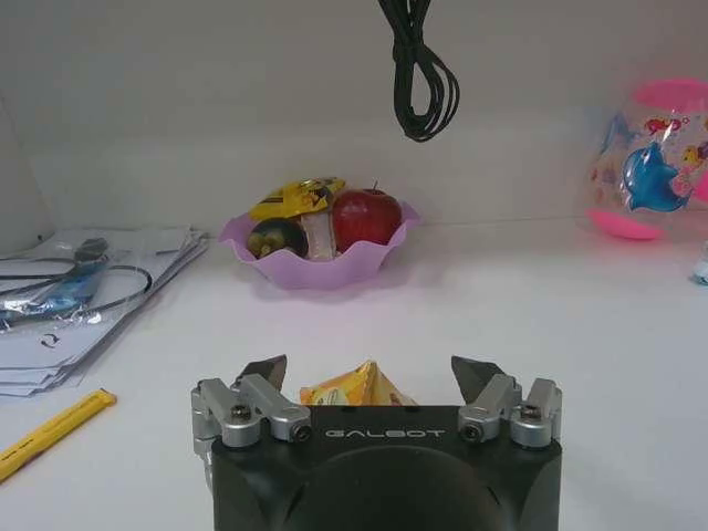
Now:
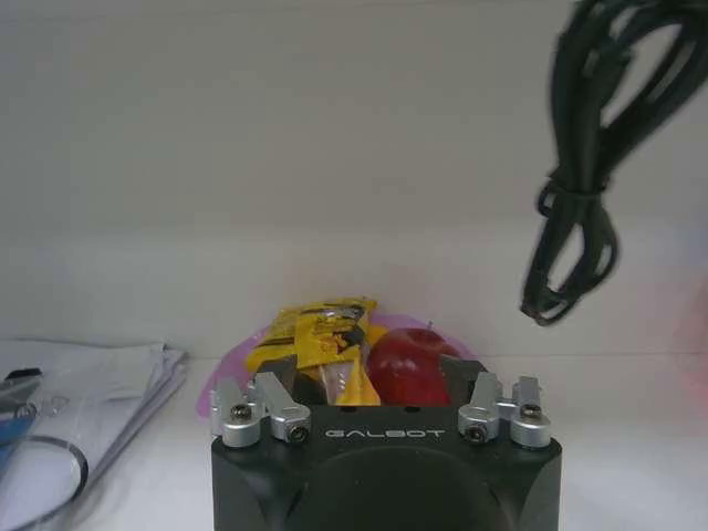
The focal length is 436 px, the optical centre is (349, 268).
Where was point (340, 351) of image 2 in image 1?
[314, 204]
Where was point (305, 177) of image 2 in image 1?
[287, 87]
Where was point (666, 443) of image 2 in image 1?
[544, 259]
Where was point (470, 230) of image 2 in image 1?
hidden
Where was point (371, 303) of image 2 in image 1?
[340, 182]
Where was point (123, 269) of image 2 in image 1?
[157, 168]
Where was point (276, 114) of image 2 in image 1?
[262, 39]
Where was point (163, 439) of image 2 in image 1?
[196, 274]
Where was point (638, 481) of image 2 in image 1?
[515, 276]
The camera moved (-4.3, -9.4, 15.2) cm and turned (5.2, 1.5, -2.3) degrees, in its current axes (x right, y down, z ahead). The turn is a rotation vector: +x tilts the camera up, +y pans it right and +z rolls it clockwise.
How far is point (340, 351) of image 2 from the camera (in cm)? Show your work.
Match in image 1: (314, 204)
Lens distortion: small
Without the rotation = (314, 204) rotated by (-5.2, -1.5, 2.3) degrees = (305, 242)
Shift in y = 242 - 351 = -109 px
Pixels from centre = 242 - 268 = -26 px
Depth = (focal length × move down - pixels from centre × move ahead) / shift = (436 × (-9.4) - (-26) × 15.2) / (-109) = (-4098.4 - (-395.2)) / (-109) = -3703.2 / (-109) = 34.0 cm
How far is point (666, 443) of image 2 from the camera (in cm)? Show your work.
Match in image 1: (544, 259)
Lens distortion: small
Without the rotation = (544, 259) rotated by (-5.2, -1.5, 2.3) degrees = (530, 306)
Shift in y = 306 - 443 = -137 px
Pixels from centre = 306 - 268 = 38 px
Depth = (focal length × move down - pixels from centre × move ahead) / shift = (436 × (-9.4) - 38 × 15.2) / (-137) = (-4098.4 - 577.6) / (-137) = -4676 / (-137) = 34.1 cm
